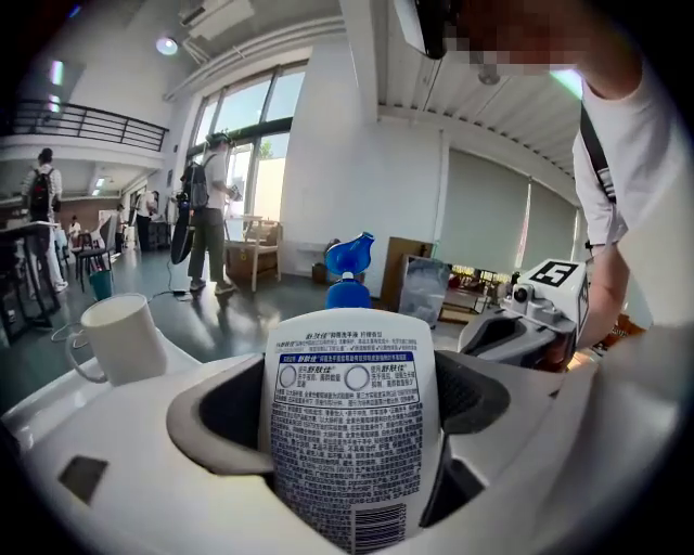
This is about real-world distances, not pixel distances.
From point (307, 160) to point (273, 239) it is 4.4 ft.
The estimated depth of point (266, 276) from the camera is 7.1 ft.
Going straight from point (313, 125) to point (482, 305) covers 12.9 ft.
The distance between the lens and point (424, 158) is 6.6 ft.
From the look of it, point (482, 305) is 7.1 ft from the camera.
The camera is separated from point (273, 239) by 7.2 ft.
